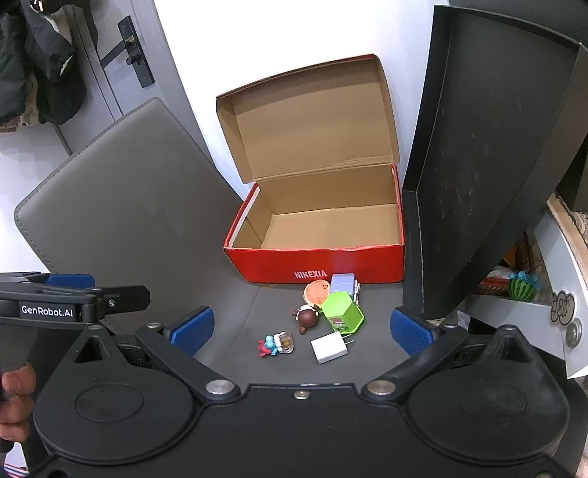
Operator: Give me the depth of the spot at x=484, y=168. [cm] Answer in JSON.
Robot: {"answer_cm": 24.7}
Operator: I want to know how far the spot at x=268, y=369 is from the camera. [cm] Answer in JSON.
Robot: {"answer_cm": 39.7}
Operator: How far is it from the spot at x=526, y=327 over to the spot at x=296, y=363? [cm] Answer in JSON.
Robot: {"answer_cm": 32.8}
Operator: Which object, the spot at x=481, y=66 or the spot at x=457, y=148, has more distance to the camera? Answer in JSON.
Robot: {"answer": "spot at x=457, y=148"}
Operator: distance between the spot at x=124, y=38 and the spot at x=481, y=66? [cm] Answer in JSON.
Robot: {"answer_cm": 73.9}
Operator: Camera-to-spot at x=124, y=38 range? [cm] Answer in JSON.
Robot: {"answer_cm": 41.6}
